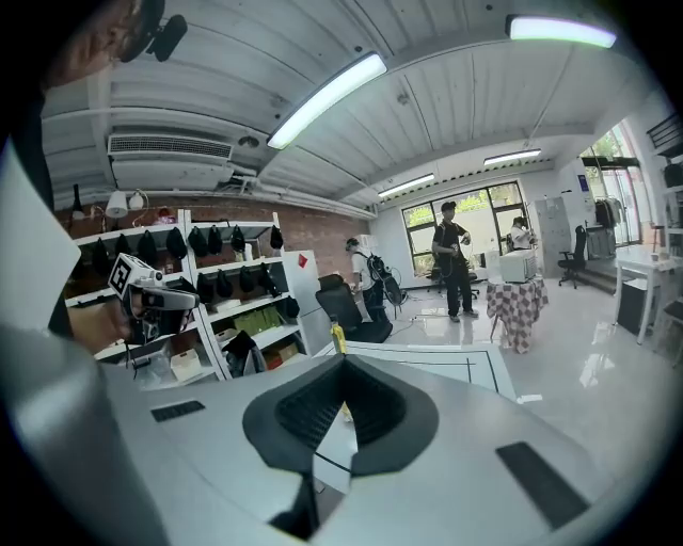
**Question:** What is the distance between the camera and the spot at pixel x=411, y=274?
**Answer:** 4.96 m

**Question:** Find the distance between the spot at pixel x=257, y=229 and the camera.
**Answer:** 1.84 m

**Question:** Is the spot at pixel x=442, y=240 further back in the scene than the spot at pixel x=451, y=189? True or false?
**Answer:** false

**Question:** Tell me how far into the scene the spot at pixel x=358, y=310 sits, measured from the camera.
**Answer:** 2.15 m

**Question:** What's the camera's distance to the spot at pixel x=487, y=317?
**Answer:** 2.07 m

**Question:** For the log: distance between the spot at pixel x=442, y=240 and the spot at pixel x=283, y=202?
**Answer:** 2.71 m

**Question:** Report the depth value at the spot at pixel x=283, y=202.
**Answer:** 2.61 m

**Question:** Give me the direct distance from the spot at pixel x=487, y=317 to the spot at pixel x=257, y=229.
**Answer:** 3.60 m

